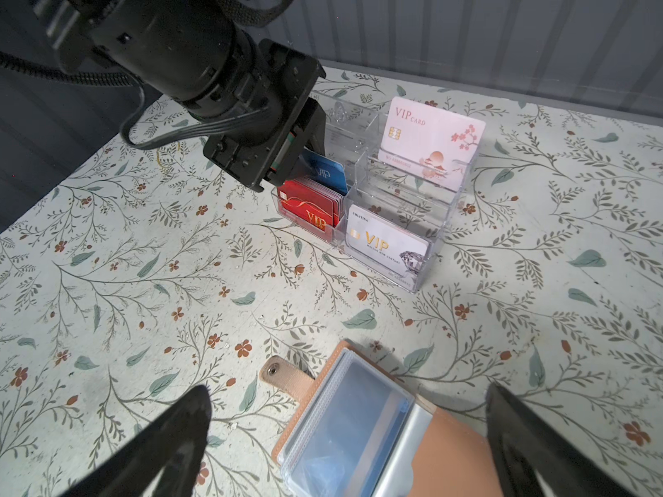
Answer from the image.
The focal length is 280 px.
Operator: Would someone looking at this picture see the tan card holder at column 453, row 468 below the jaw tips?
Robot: Yes.
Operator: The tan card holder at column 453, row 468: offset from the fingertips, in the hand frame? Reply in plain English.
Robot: Looks like 0.072 m to the right, 0.124 m down and 0.041 m forward.
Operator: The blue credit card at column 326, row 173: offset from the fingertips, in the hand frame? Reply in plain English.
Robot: Looks like 0.020 m to the left, 0.017 m up and 0.228 m forward.
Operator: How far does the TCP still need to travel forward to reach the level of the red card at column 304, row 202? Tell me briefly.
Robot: 0.237 m forward.
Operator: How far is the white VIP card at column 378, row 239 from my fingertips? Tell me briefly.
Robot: I'd put it at 0.191 m.
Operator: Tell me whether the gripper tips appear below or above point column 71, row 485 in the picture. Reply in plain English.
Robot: In the picture, the gripper tips are above point column 71, row 485.
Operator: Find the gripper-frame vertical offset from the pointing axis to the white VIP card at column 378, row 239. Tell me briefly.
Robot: You'd move 0.034 m down.
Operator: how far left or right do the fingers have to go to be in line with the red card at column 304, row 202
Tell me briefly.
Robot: It comes to 0.047 m to the left.
